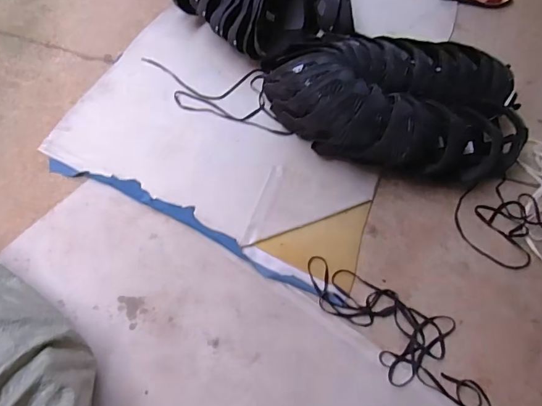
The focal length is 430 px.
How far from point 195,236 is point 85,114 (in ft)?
1.523

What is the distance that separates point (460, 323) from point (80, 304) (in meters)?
0.730

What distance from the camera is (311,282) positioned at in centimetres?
86.2

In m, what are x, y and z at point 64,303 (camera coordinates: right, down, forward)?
(-0.396, 0.192, 0.837)

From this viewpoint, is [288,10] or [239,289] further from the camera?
[288,10]

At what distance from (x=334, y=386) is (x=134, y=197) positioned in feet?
1.812

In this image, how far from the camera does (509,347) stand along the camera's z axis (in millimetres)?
840

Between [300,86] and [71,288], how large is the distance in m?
0.617

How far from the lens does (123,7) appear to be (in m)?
1.319

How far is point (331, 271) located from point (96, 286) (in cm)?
46.4

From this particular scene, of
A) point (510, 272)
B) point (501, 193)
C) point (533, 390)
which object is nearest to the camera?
point (533, 390)

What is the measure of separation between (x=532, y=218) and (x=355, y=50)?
1.817ft

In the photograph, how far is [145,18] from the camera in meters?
1.284

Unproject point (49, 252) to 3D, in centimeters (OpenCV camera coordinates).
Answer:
(-45.3, 10.0, 89.0)

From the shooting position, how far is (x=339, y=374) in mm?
777

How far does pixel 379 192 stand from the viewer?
99.3 centimetres

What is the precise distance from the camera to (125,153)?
103.7cm

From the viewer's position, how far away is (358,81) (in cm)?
90.8

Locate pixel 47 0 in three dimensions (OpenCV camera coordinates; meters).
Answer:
(-0.706, -0.642, 1.343)

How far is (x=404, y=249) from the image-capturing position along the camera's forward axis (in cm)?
93.4

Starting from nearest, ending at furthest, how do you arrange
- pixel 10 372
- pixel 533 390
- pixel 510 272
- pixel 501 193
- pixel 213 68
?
pixel 10 372 → pixel 533 390 → pixel 510 272 → pixel 501 193 → pixel 213 68

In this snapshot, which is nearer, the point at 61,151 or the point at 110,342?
the point at 110,342

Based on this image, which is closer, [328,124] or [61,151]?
[328,124]
